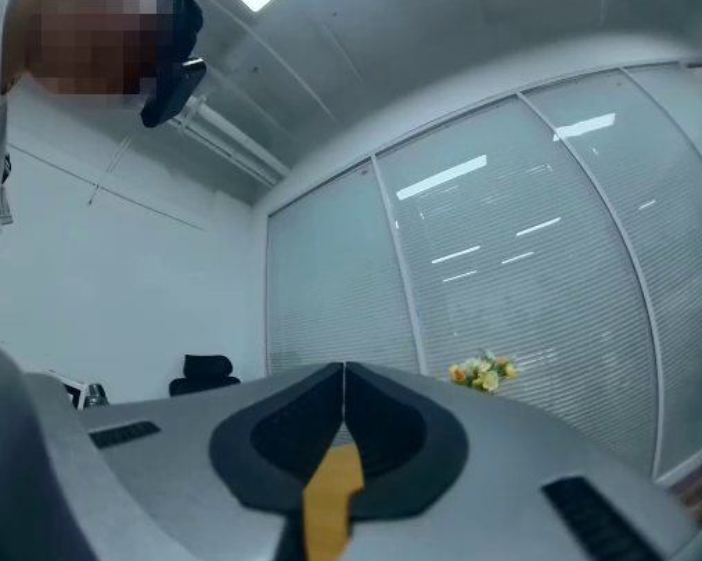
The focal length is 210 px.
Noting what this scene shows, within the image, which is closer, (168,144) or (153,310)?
(153,310)

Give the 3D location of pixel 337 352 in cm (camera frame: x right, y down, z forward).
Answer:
(-7.5, 40.2, 114.0)

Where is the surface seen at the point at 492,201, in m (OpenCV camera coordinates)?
(0.673, -0.361, 0.845)

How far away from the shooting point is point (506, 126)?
32.64 inches

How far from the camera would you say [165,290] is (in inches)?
44.28

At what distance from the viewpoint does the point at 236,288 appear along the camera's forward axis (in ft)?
5.30

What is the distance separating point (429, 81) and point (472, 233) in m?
1.32

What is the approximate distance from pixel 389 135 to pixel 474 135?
56.5 cm

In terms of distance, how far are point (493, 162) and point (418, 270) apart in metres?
0.69

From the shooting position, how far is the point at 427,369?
877 millimetres

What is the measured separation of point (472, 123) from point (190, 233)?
2100 mm

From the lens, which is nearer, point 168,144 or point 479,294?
point 479,294

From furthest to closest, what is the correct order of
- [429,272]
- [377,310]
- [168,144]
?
[168,144], [377,310], [429,272]

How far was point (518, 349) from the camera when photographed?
0.70 meters

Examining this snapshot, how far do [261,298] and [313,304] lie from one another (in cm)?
53.4

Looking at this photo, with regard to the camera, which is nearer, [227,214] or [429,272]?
[429,272]

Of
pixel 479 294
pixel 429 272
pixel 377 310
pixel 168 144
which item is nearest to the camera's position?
pixel 479 294

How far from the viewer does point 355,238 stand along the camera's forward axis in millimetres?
1227

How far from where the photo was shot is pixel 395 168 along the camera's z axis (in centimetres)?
116.3

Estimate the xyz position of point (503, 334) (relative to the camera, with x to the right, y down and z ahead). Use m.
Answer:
(0.617, 0.229, 0.745)

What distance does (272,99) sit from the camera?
1638mm

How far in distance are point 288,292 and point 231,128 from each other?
1.34 meters

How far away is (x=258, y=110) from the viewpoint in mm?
1460
